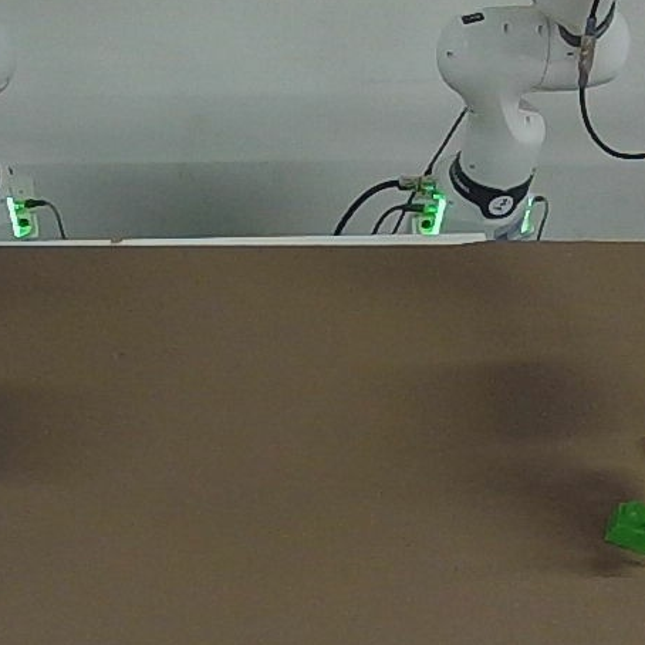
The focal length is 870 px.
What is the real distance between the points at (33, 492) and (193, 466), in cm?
18.7
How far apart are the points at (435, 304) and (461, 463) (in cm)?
25.3
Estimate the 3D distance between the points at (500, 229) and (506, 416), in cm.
41.5
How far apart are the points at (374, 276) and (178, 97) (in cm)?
78.1
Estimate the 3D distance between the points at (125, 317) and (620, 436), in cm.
64.3
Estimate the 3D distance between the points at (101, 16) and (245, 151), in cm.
42.1
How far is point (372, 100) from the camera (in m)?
1.794
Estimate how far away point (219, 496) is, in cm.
100.7
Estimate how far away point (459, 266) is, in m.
1.229
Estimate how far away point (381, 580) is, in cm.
94.7
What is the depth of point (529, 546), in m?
0.973
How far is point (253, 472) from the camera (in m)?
1.024
